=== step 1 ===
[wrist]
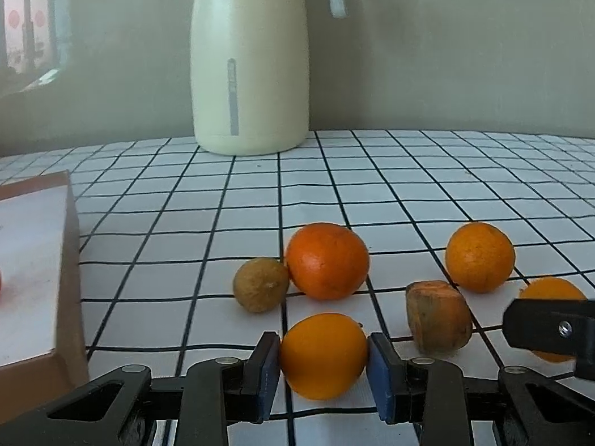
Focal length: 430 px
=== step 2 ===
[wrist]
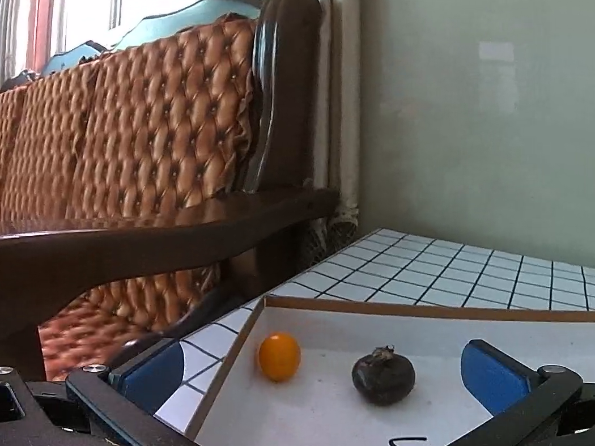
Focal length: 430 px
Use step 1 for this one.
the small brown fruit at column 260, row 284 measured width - 2.8 centimeters.
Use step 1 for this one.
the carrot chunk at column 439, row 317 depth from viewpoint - 16.4 centimeters.
